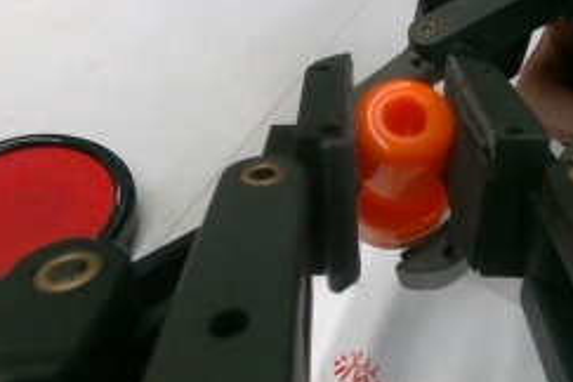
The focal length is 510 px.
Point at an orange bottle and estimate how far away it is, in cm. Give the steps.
Pixel: (402, 112)
Edge pixels: (405, 81), (405, 246)
Size in the image = 246 - 81 = 165 px
Real size ≈ 3.3 cm
Distance from the camera = focal length × real size / size in the image = 510 × 3.3 / 165 = 10.2 cm
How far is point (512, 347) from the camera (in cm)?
19.0
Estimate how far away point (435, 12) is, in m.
0.142
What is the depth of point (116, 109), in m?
0.230
